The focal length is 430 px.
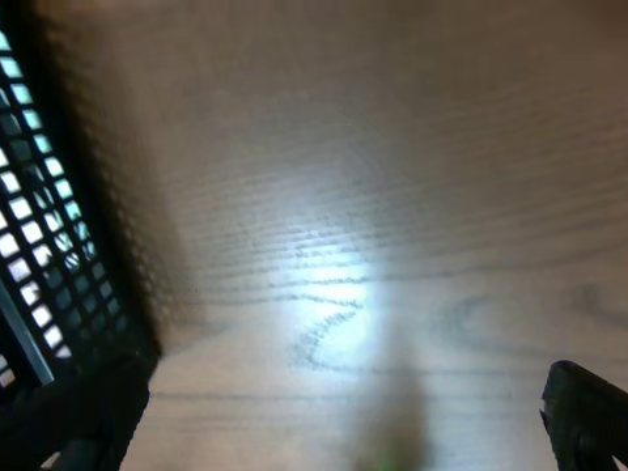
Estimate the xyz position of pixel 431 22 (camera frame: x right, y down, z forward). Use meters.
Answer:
(0.053, -0.096, 0.187)

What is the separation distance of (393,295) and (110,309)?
167mm

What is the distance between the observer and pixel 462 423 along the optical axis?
0.905 feet

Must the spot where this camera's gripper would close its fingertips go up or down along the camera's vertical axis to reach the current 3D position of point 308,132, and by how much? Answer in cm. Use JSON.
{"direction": "up", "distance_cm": 8.7}

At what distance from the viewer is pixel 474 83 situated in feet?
0.634

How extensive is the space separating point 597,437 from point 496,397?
0.210 meters

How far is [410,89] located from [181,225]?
0.494 ft

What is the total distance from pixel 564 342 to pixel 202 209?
22.4cm

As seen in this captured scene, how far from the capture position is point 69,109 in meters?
0.240

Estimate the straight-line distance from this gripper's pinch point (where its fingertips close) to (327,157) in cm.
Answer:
14.8

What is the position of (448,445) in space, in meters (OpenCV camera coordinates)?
(0.093, 0.145, 0.286)

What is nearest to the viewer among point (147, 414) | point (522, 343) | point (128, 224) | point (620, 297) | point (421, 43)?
point (421, 43)

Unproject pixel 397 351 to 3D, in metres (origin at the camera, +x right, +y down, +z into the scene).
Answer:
(0.052, 0.072, 0.263)

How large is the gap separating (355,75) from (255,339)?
17.4 centimetres

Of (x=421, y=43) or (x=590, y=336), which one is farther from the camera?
(x=590, y=336)

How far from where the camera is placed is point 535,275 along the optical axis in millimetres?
225

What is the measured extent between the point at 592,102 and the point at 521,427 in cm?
20.4

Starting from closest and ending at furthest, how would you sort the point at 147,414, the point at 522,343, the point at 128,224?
the point at 522,343
the point at 128,224
the point at 147,414

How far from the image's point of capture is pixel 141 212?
0.848 feet

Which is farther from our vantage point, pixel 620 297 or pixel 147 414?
pixel 147 414

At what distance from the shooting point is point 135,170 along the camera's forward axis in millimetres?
248

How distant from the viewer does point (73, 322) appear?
0.228 meters

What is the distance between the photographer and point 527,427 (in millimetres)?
267

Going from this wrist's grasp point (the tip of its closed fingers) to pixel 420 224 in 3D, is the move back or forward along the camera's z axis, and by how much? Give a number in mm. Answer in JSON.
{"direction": "forward", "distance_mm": 131}

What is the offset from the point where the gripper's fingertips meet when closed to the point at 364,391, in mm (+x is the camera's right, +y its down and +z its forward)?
(28, 70, 186)

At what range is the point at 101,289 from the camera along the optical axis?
252 millimetres

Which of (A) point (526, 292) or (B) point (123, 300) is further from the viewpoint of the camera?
(B) point (123, 300)
